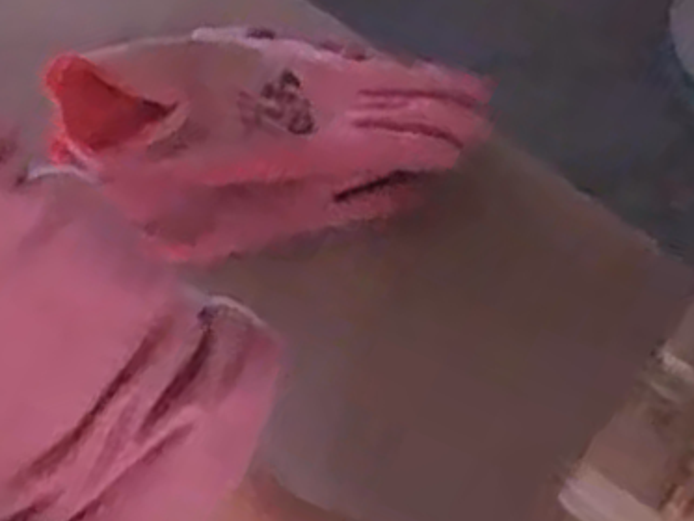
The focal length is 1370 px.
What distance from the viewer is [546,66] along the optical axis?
1.874 meters

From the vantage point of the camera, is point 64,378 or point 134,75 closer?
point 64,378

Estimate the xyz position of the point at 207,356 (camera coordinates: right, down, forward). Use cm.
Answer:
(-3.8, 2.6, 37.0)

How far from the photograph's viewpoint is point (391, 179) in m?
0.620

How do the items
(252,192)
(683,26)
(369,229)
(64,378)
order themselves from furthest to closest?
(683,26), (369,229), (252,192), (64,378)

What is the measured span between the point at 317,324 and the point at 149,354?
0.326 metres

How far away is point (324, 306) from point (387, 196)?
0.075 meters

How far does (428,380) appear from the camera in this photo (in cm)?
66.4

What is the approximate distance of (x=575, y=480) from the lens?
45.1 cm

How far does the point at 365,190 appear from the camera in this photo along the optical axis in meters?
0.610

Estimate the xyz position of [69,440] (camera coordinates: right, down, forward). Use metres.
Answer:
(-0.070, 0.045, 0.339)

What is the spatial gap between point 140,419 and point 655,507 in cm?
17.7

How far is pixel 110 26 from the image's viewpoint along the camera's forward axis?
2.138ft

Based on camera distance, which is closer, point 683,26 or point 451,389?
point 451,389

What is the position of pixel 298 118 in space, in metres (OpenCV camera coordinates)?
(-0.022, -0.063, 0.606)

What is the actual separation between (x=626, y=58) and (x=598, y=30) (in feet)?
0.184

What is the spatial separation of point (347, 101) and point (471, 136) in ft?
0.188

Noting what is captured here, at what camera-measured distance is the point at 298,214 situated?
0.603m

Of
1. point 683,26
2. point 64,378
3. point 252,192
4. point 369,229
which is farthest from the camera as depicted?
point 683,26

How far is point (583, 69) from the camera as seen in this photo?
182.9 cm

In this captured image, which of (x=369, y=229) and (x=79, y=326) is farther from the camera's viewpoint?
(x=369, y=229)

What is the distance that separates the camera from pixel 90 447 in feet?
1.116

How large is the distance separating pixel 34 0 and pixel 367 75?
6.53 inches
